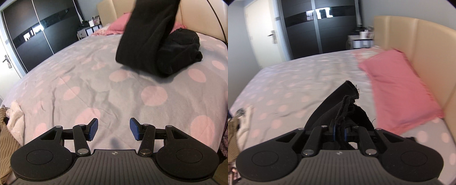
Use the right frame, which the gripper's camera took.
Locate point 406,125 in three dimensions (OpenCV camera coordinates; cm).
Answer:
(35.1, 15.7, 47.2)

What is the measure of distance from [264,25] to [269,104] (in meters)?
2.240

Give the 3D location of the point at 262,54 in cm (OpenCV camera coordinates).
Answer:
(-199.9, -106.0, 204.7)

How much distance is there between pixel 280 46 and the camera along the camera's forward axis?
200.3 centimetres

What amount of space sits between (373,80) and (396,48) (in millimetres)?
487

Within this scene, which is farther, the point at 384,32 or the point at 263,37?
the point at 263,37

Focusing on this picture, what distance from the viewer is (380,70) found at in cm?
73.3

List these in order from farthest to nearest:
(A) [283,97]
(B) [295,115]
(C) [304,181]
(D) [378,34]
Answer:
(D) [378,34]
(A) [283,97]
(B) [295,115]
(C) [304,181]

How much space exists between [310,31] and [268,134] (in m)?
2.211

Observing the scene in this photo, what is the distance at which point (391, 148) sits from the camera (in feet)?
0.195

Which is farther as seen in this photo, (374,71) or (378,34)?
(378,34)

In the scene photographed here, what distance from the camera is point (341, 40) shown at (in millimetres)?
2156

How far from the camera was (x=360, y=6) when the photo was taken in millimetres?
1662

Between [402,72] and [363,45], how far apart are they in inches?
44.01

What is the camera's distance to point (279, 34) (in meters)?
1.825

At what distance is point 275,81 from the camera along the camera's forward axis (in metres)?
1.027

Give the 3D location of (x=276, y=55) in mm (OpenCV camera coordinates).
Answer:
(-1556, -990, 2133)

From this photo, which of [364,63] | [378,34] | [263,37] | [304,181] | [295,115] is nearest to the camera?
[304,181]

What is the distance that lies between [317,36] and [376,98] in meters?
2.073

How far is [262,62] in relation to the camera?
7.154 feet

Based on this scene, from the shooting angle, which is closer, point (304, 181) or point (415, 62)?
point (304, 181)

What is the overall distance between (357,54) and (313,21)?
1477 mm

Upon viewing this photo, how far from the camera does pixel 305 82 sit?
910mm
